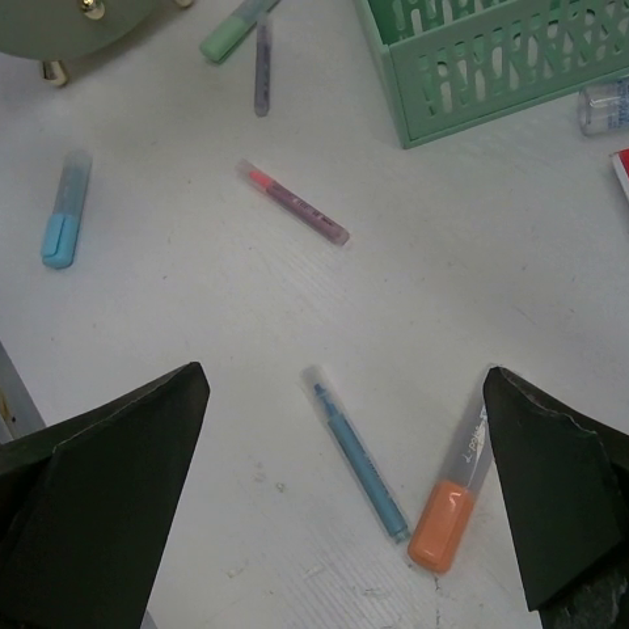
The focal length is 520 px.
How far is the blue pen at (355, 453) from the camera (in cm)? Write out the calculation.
True size ≈ 12.0 cm
Edges: (308, 369), (404, 540)
Size in the image = √((404 − 308)² + (540 − 369)²) = 196 px
Distance = focal length × true size / size in the image = 520 × 12.0 / 196 = 31.8 cm
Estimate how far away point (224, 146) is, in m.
0.43
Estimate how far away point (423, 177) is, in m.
0.38
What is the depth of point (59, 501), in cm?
7.9
